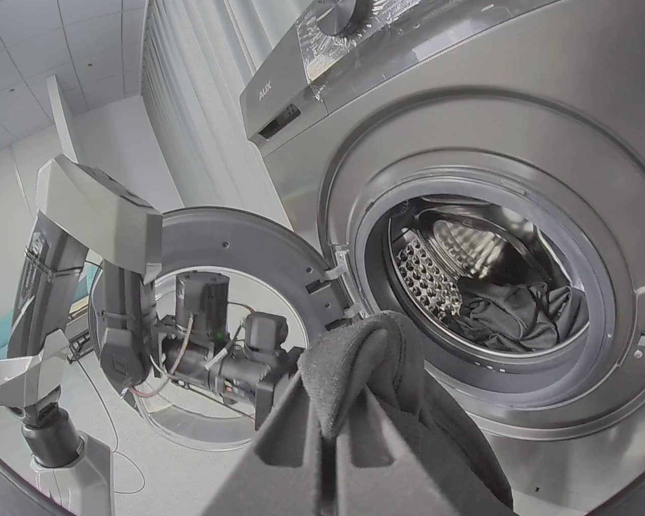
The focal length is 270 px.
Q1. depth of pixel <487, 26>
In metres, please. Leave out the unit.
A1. 0.115

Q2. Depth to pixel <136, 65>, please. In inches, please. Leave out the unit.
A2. 102.1

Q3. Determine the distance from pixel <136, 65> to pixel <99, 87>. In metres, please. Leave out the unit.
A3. 0.661

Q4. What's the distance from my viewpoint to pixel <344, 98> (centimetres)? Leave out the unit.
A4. 23.9

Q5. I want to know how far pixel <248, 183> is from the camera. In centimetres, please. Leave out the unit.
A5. 167.6

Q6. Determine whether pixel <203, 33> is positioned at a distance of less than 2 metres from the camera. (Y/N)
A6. Y.

